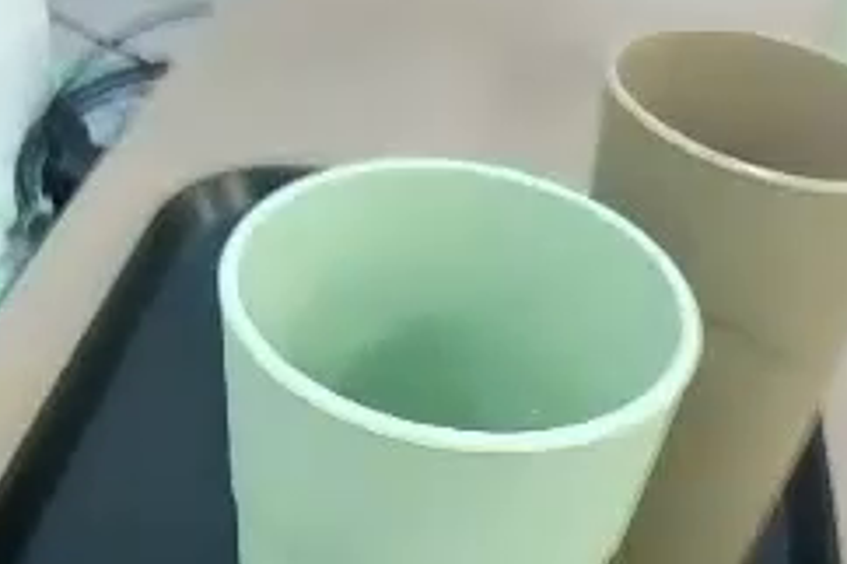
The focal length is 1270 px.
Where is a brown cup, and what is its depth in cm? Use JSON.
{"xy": [750, 296], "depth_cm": 28.7}
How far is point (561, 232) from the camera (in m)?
0.253
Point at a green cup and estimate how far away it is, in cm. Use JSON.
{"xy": [446, 488], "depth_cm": 19.9}
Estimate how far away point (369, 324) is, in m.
0.272
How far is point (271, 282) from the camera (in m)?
0.247
